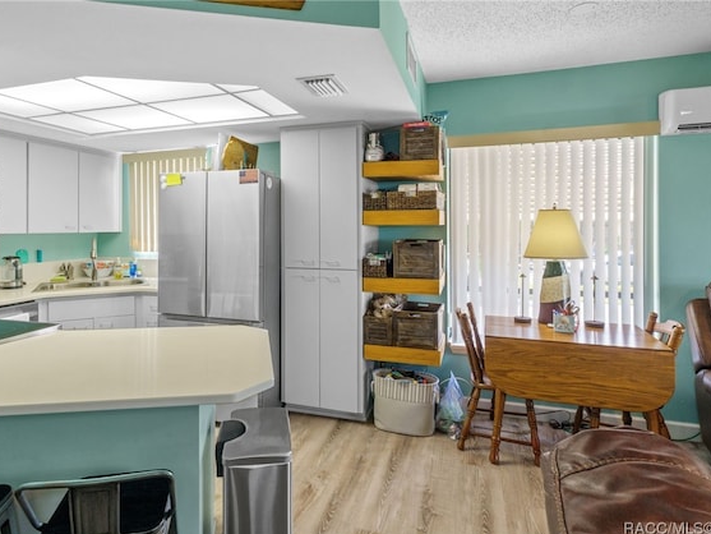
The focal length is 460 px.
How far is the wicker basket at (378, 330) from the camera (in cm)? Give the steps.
Edges: (378, 316), (378, 345)
Actual size ≈ 21.0 cm
Size in the image = 345 - 316 = 29 px
Distance from the camera = focal length × actual size / size in the image = 460 × 21.0 / 29 = 333.1 cm
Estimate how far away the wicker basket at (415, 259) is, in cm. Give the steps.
Edges: (392, 259), (444, 259)
Actual size ≈ 36.8 cm
Size in the image = 444 - 392 = 52 px
Distance from the camera = focal length × actual size / size in the image = 460 × 36.8 / 52 = 325.5 cm
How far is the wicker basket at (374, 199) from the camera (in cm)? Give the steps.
Edges: (362, 200), (386, 200)
Actual size ≈ 17.7 cm
Size in the image = 386 - 362 = 24 px
Distance from the camera = focal length × actual size / size in the image = 460 × 17.7 / 24 = 339.2 cm
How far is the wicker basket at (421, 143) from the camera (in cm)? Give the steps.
Edges: (399, 142), (442, 142)
Actual size ≈ 29.9 cm
Size in the image = 442 - 399 = 43 px
Distance from the camera = focal length × actual size / size in the image = 460 × 29.9 / 43 = 319.9 cm
